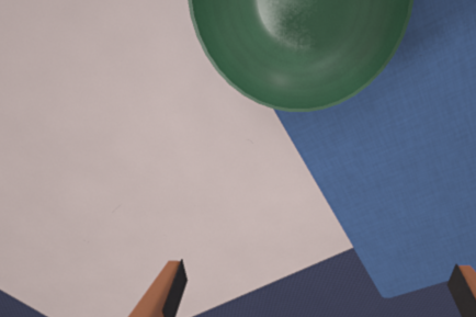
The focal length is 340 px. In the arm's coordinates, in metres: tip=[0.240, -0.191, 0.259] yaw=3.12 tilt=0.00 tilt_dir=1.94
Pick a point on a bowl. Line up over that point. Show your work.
Bowl: at (299, 44)
Spot straight below the gripper: (303, 79)
Error right in the image ≈ -0.005 m
Error up in the image ≈ 0.028 m
Image right, in the arm's axes = (cos(yaw), sin(yaw)) = (cos(3.12), sin(3.12)) = (-1.000, 0.022)
Image up, in the arm's axes = (-sin(yaw), cos(yaw)) = (-0.022, -1.000)
Move = error right × image right + error up × image up = -0.005 × (-1.000, 0.022) + 0.028 × (-0.022, -1.000) = (0.004, -0.028) m
New position = tip + move = (0.240, -0.191) + (0.004, -0.028) = (0.244, -0.219) m
Distance to move = √(0.004² + (-0.028)²) = 0.028 m
Lined up to begin with (within 0.02 m)? 0.028 ≥ 0.02, so no
